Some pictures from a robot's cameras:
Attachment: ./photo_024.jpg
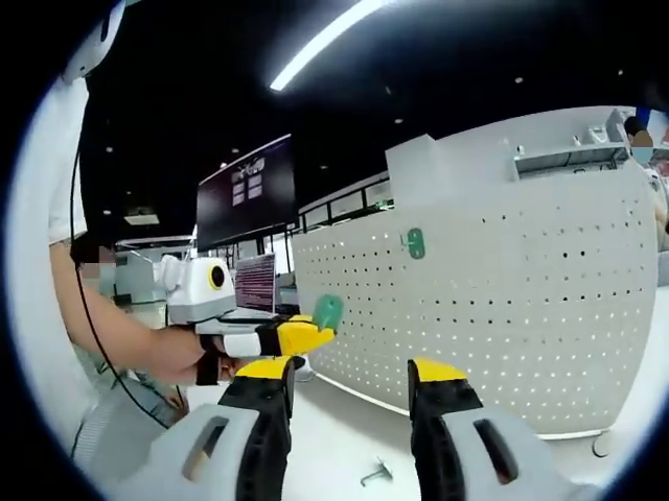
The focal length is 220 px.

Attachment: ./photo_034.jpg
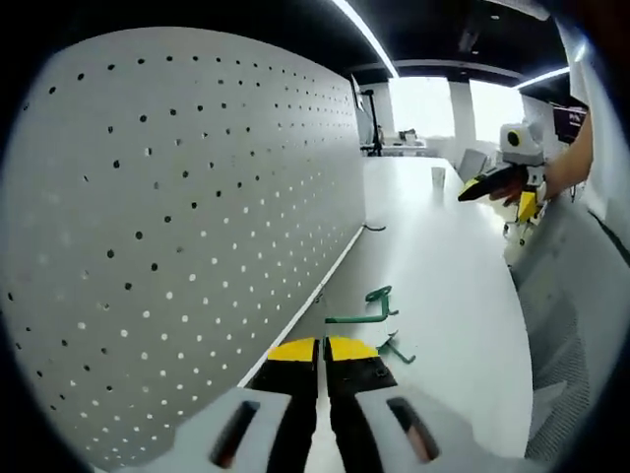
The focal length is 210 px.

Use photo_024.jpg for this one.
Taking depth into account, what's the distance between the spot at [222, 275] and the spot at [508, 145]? About 242.9 centimetres.
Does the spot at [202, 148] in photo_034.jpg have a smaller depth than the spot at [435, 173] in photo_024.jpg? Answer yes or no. Yes.
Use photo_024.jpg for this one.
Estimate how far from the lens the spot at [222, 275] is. About 21.1 centimetres.
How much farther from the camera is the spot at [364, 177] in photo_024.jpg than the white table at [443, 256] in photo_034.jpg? 348.4 centimetres.
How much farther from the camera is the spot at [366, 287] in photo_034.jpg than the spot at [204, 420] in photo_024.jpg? 28.9 centimetres.
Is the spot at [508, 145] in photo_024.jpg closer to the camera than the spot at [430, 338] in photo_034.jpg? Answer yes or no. No.
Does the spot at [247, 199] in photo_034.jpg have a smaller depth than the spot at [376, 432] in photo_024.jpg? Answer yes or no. Yes.
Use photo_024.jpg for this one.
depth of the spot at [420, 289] About 30.7 centimetres.
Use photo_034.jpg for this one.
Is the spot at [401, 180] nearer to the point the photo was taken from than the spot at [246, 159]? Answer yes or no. No.
